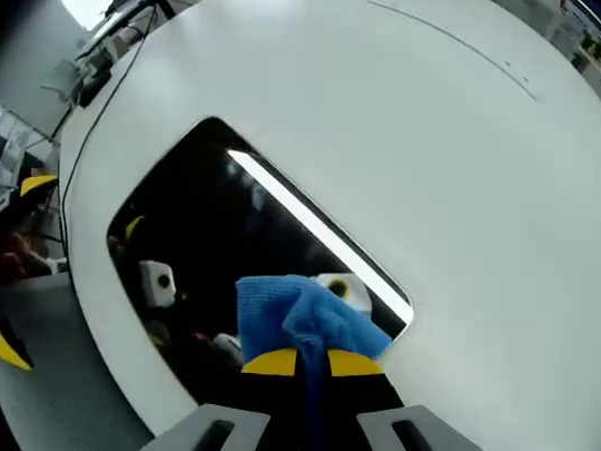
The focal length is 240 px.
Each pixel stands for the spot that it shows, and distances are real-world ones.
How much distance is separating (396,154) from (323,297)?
0.114m

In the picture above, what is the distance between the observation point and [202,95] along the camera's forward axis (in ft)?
0.678

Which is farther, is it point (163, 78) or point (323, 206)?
point (163, 78)

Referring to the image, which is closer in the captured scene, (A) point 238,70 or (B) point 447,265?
(B) point 447,265

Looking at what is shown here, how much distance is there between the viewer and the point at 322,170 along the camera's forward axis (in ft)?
0.521

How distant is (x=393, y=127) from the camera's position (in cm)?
16.2

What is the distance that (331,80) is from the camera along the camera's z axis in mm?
185

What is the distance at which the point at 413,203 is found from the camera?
0.143m

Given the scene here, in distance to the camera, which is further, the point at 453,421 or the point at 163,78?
the point at 163,78

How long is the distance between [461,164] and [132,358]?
0.314 metres

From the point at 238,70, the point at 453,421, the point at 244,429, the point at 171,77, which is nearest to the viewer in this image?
the point at 244,429

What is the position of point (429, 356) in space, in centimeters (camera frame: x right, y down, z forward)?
(8.1, 8.0, 11.4)

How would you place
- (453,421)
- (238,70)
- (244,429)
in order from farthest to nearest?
(238,70) → (453,421) → (244,429)

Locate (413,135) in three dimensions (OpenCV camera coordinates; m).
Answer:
(0.086, -0.071, 0.158)

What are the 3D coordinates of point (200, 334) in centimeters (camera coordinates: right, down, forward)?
(-6.7, 7.2, 13.5)

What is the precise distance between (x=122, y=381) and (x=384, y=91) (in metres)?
0.358

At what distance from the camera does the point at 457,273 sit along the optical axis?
0.126 metres

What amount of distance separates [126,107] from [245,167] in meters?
0.264

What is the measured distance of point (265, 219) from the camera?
0.149 m

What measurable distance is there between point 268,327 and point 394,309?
0.234 ft

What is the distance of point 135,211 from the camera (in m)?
0.174

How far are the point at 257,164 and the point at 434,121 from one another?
14.7 cm

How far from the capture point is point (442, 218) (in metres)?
0.138
